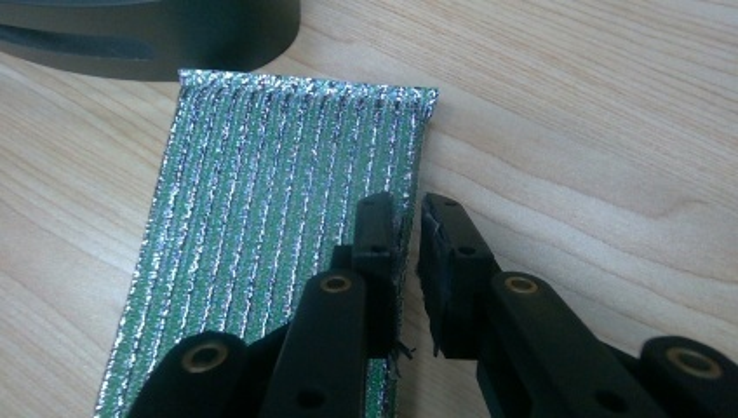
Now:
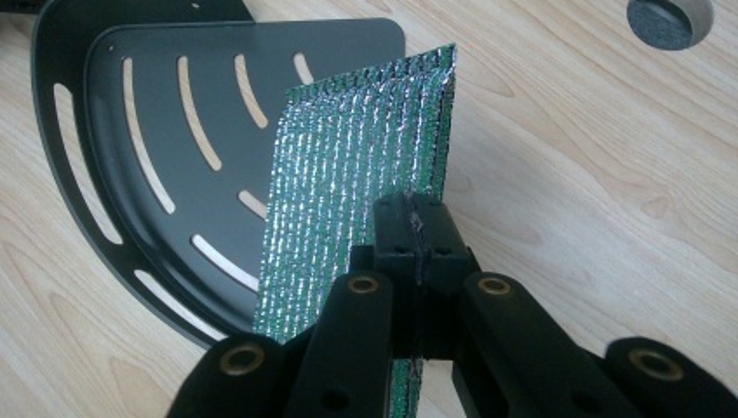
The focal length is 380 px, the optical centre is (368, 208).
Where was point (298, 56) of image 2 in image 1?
out of view
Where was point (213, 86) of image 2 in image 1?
out of view
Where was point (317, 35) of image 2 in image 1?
out of view
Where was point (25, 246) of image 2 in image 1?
out of view
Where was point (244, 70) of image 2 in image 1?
out of view
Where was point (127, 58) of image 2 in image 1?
out of view
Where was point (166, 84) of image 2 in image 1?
out of view
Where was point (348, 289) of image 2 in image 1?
on the gripper
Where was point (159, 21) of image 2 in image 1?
out of view
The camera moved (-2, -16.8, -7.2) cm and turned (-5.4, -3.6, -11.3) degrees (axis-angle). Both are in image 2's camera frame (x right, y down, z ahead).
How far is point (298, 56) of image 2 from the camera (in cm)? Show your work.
Match in image 1: out of view, so can't triangulate
Depth ~ 24.9 cm
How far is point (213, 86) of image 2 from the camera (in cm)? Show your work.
Match in image 1: out of view, so can't triangulate
Depth ~ 25.1 cm
